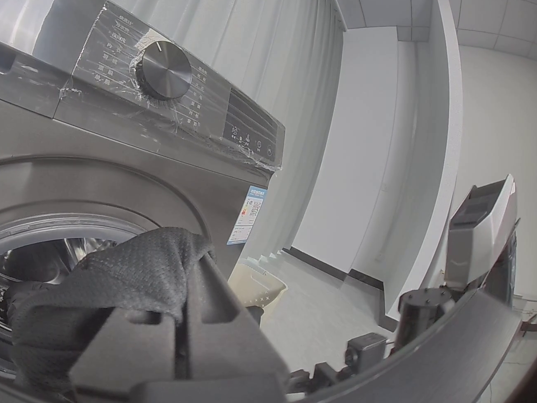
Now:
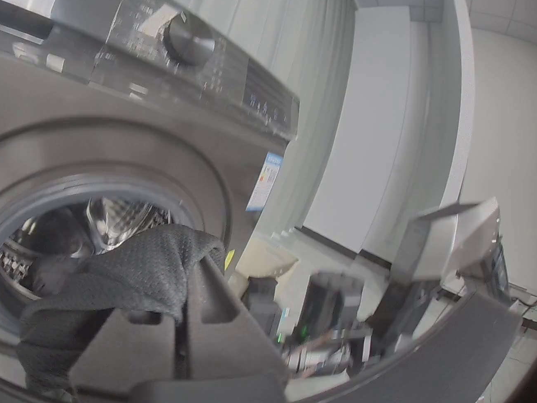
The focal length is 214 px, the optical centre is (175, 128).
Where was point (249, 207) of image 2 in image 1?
[231, 241]
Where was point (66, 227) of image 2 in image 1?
[43, 252]
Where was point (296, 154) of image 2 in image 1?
[284, 176]
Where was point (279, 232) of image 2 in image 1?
[266, 255]
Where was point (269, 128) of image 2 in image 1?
[251, 161]
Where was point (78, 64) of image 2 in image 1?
[43, 98]
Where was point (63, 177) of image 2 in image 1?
[29, 215]
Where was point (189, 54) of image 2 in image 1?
[163, 87]
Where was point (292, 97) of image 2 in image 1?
[277, 126]
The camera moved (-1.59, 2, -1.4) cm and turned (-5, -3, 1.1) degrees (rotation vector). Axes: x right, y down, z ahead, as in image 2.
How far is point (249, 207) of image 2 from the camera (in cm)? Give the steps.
Match in image 1: (231, 241)
Lens distortion: too large to triangulate
Depth: about 36.5 cm
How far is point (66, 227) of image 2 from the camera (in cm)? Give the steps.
Match in image 1: (43, 252)
Lens distortion: too large to triangulate
Depth: about 51.8 cm
